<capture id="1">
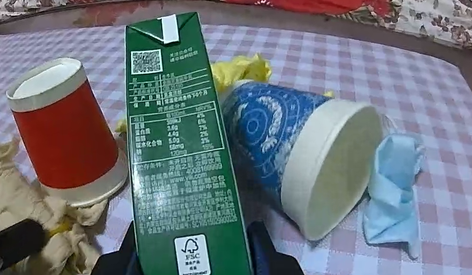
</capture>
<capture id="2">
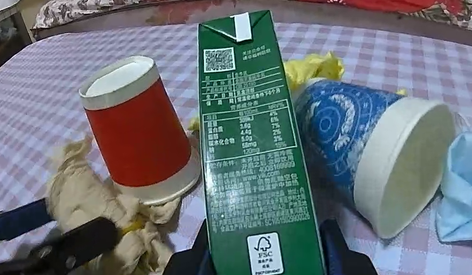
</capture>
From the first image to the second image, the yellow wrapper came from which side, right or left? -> left
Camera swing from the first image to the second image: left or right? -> left
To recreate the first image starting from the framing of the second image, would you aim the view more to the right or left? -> right
